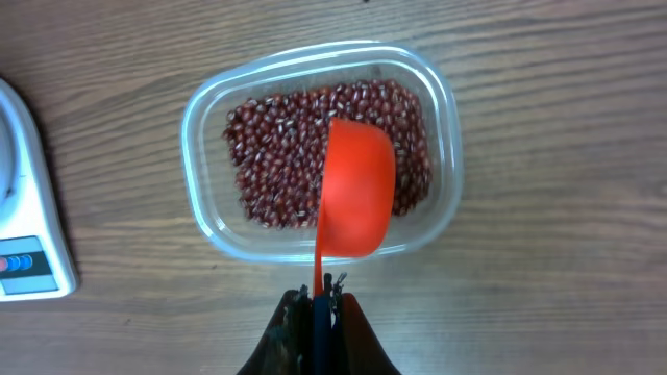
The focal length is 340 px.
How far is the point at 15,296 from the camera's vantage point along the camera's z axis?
0.316 metres

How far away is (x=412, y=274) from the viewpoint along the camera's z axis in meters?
0.260

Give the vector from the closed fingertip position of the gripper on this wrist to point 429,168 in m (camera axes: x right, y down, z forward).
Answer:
(0.062, -0.046, 0.117)

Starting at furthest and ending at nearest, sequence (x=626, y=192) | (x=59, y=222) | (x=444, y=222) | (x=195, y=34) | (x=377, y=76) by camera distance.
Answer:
(x=59, y=222)
(x=195, y=34)
(x=626, y=192)
(x=377, y=76)
(x=444, y=222)

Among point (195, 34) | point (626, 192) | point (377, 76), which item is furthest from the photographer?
point (195, 34)

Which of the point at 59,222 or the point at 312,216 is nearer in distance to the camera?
the point at 312,216

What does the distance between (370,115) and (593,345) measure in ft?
0.762

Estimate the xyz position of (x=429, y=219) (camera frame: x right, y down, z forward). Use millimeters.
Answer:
(55, 18, 187)

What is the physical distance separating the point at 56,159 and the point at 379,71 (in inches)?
11.90

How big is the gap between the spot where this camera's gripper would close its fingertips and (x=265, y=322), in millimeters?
218

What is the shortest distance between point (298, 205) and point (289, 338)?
6.65 inches

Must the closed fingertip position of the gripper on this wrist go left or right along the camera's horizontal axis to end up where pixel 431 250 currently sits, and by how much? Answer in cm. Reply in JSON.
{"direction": "right", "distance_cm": 7.7}

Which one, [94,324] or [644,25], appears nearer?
[644,25]

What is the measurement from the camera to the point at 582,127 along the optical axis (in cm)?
22.7

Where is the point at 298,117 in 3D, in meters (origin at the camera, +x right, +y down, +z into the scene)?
(-0.021, -0.046, 0.225)

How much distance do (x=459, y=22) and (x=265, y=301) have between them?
0.261 m

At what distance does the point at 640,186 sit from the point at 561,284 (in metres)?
0.084

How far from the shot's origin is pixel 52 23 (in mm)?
289

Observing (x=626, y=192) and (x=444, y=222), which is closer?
(x=444, y=222)

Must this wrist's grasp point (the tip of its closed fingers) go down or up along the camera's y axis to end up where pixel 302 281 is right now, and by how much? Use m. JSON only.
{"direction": "down", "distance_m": 0.044}

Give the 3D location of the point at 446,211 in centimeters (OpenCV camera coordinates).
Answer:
(6.2, 1.4, 18.0)

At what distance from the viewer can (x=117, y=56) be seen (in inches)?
11.09

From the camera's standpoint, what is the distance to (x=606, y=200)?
0.230 meters

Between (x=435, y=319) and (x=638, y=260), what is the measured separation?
0.144 meters

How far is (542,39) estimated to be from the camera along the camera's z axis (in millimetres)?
224

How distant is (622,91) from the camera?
22.0 centimetres

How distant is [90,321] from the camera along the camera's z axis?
323 mm
